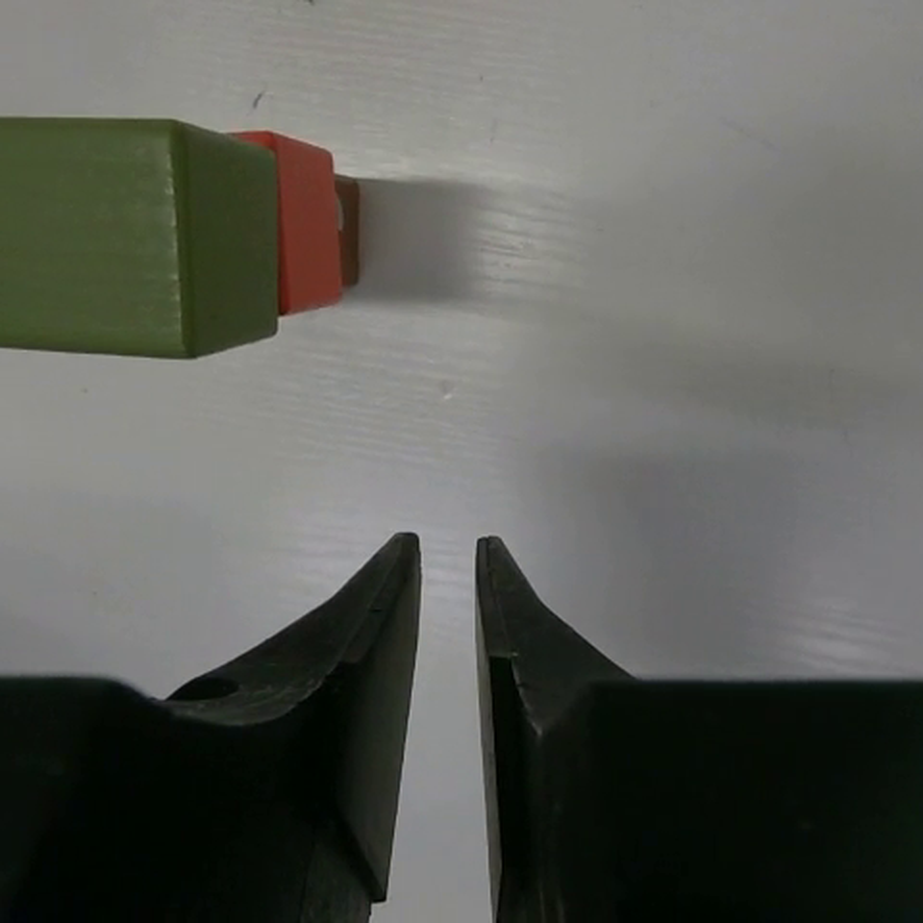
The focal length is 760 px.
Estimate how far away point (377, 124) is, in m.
0.202
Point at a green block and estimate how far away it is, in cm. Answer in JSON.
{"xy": [37, 231], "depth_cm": 9.7}
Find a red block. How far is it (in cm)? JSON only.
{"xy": [306, 220], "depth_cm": 14.0}
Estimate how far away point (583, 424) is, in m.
0.214
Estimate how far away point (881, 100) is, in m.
0.182
